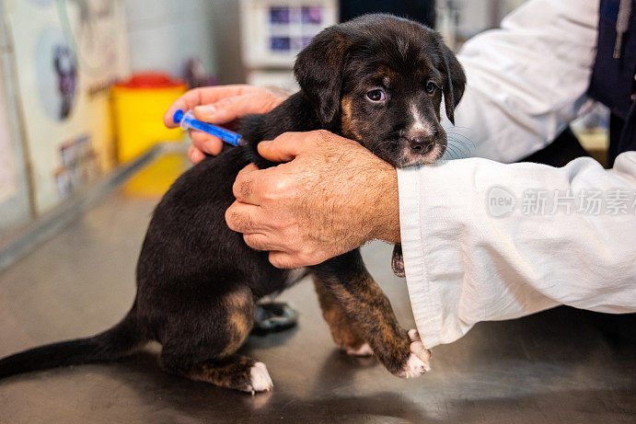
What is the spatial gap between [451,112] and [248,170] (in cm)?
49

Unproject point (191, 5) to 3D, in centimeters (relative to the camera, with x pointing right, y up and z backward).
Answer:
(-98, 161, -483)

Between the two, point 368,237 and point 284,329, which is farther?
point 284,329

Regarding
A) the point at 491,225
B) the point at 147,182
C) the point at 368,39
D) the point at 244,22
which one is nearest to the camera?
the point at 491,225

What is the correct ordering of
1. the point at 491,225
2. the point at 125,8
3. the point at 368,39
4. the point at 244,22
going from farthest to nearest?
the point at 244,22
the point at 125,8
the point at 368,39
the point at 491,225

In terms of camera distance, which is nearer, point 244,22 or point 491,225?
point 491,225

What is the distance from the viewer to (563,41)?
6.00ft

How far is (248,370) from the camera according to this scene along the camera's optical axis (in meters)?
1.23

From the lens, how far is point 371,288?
1.27 m

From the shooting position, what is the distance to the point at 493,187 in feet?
3.67

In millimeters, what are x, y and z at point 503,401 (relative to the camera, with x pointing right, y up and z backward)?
(338, -347, -1140)

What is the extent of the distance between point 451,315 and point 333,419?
28 centimetres

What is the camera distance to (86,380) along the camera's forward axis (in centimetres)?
123

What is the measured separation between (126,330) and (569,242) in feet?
2.92

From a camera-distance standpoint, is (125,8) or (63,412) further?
(125,8)

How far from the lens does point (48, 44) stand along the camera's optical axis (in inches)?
96.4

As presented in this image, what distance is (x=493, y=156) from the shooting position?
71.6 inches

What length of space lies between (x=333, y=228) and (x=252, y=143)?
1.04ft

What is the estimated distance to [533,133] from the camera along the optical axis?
1.84 m

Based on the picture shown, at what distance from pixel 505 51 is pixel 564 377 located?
1075 mm

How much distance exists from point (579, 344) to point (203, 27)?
4.54 m

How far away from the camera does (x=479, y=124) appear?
5.88 feet

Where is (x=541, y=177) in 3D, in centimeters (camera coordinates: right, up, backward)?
(42, 6, -116)
